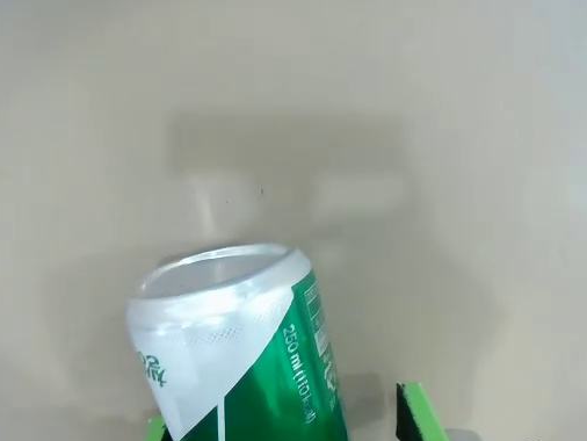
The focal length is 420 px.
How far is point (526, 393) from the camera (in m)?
0.160
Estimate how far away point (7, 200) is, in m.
0.129
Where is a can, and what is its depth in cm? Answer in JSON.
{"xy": [227, 329], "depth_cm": 9.8}
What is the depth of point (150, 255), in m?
0.137
